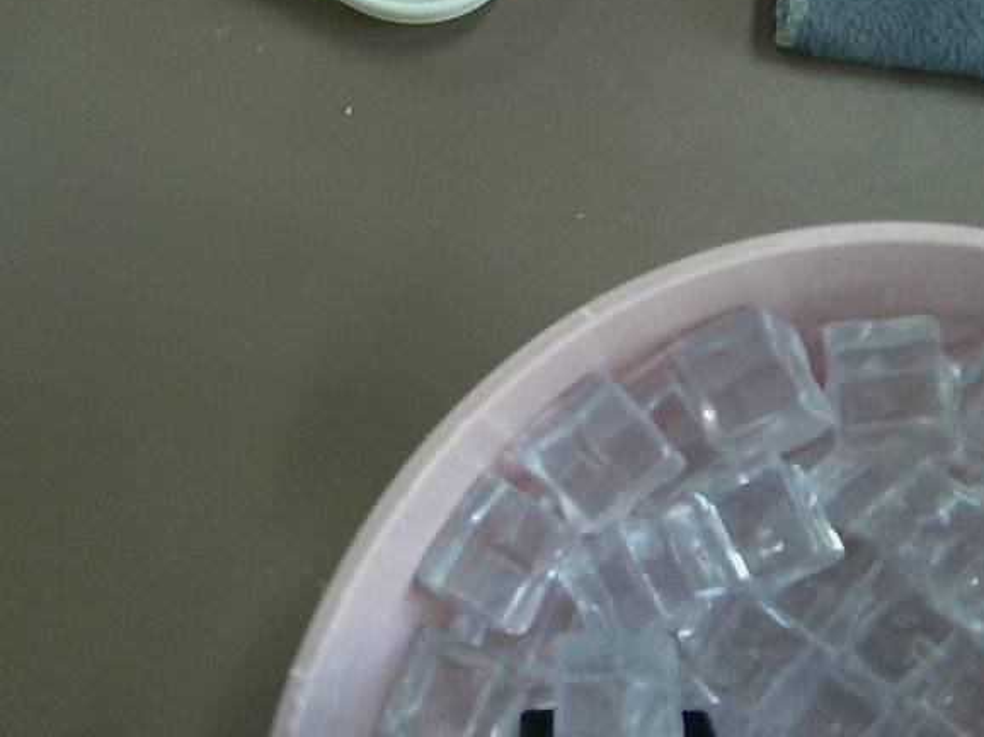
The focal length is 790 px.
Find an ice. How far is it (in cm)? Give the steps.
Position in the image: (489, 559)
Opposite edges: (463, 609), (535, 502)
Size in pixels = sqrt((535 - 463)^2 + (609 - 502)^2) = 129 px
Physical size: about 2.6 cm
Depth = focal length * physical size / size in pixels = 790 * 2.6 / 129 = 15.9 cm
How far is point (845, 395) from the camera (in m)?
0.168
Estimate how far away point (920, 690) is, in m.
0.162
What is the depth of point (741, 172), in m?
0.235
